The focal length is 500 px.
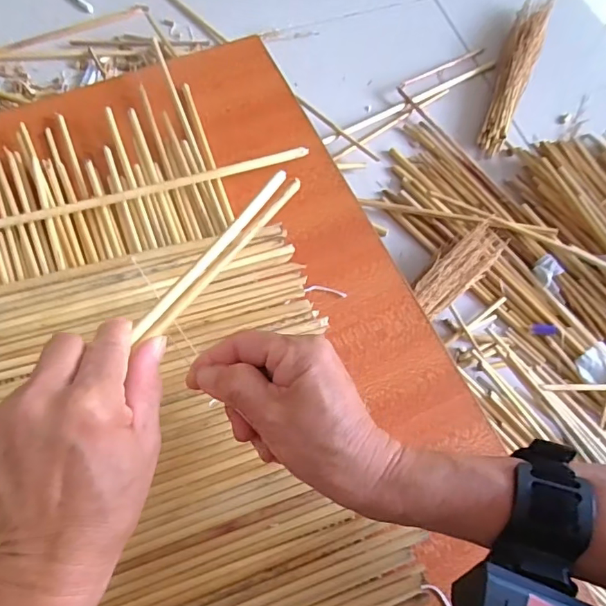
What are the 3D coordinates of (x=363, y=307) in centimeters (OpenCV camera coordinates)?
(5.3, 0.5, 44.2)

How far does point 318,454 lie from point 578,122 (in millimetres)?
870

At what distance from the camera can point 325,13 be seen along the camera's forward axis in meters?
0.924

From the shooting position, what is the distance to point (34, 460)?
0.219m

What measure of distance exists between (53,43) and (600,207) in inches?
35.71

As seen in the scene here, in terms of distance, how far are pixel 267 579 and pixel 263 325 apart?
191 millimetres

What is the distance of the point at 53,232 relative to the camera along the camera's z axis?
0.429 meters

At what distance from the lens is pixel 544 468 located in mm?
259

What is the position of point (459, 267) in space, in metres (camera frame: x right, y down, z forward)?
(0.212, -0.046, 0.692)

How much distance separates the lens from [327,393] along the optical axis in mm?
265

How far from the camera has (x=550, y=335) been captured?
0.719m

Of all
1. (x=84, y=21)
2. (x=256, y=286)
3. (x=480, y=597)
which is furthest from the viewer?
(x=84, y=21)

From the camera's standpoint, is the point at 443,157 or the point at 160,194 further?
the point at 443,157

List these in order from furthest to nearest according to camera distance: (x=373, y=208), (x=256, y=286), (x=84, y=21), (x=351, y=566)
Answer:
(x=84, y=21), (x=373, y=208), (x=256, y=286), (x=351, y=566)

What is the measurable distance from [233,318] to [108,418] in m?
0.190

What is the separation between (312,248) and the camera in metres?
0.459

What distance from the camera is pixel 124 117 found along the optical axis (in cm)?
48.2

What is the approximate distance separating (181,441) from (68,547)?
144 millimetres

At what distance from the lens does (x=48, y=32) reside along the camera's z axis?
853 millimetres

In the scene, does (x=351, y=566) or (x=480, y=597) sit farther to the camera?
(x=351, y=566)

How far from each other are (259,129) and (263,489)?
343mm

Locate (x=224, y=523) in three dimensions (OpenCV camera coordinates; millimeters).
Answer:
(-57, 160, 346)

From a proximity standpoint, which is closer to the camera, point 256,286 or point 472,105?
point 256,286
